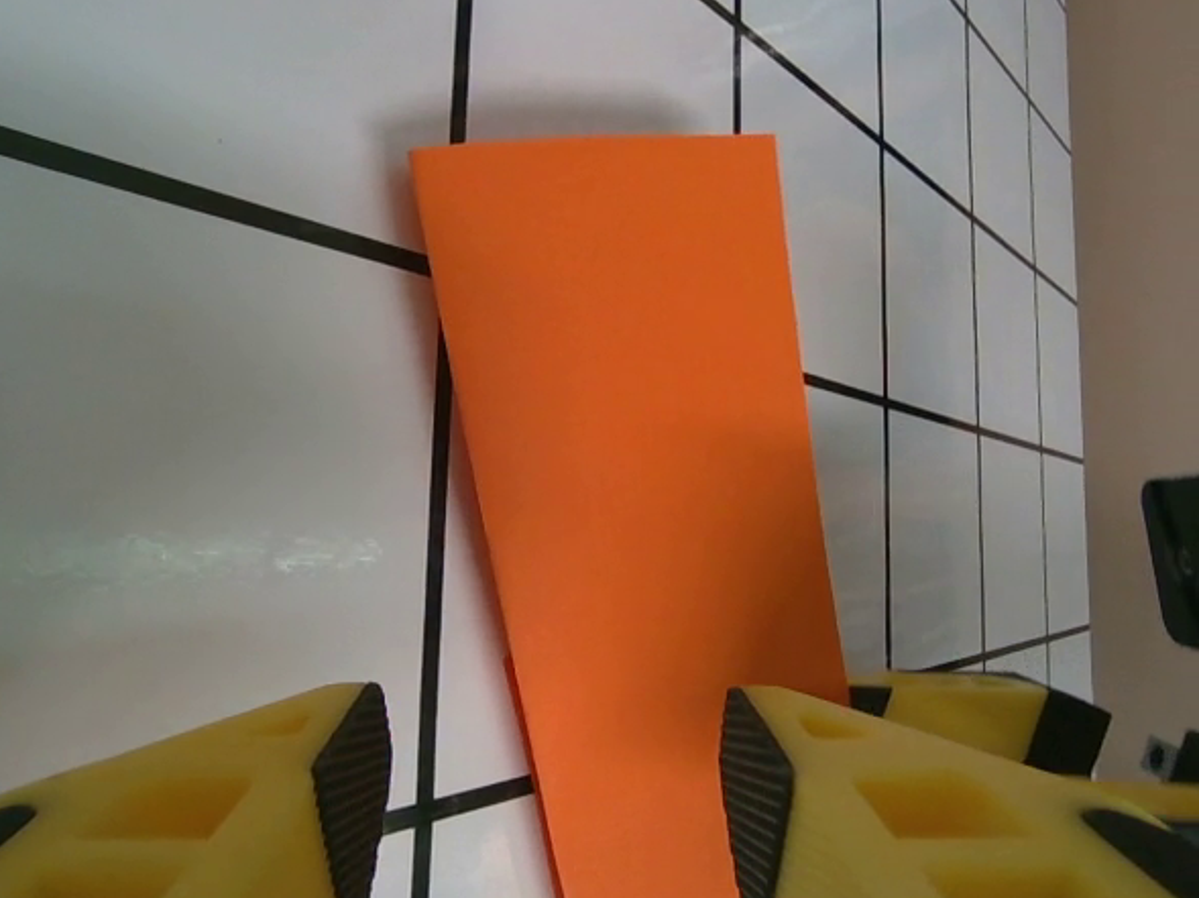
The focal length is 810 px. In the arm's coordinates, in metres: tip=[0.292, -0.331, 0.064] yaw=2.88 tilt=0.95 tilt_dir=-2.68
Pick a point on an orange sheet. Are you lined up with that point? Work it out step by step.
Orange sheet: pixel (613, 286)
Spot straight below the gripper: (313, 661)
Error right in the picture ≈ 0.056 m
Error up in the picture ≈ 0.071 m
Picture right, in the arm's axes = (cos(yaw), sin(yaw)) = (cos(2.88), sin(2.88)) = (-0.966, 0.259)
Picture up, in the arm's axes = (-sin(yaw), cos(yaw)) = (-0.259, -0.966)
Move = error right × picture right + error up × picture up = 0.056 × (-0.966, 0.259) + 0.071 × (-0.259, -0.966) = (-0.072, -0.054) m
Target = tip + move = (0.292, -0.331) + (-0.072, -0.054) = (0.220, -0.385) m
Distance to move = √((-0.072)² + (-0.054)²) = 0.090 m
Lined up (within 0.02 m)? 0.090 ≥ 0.02, so no
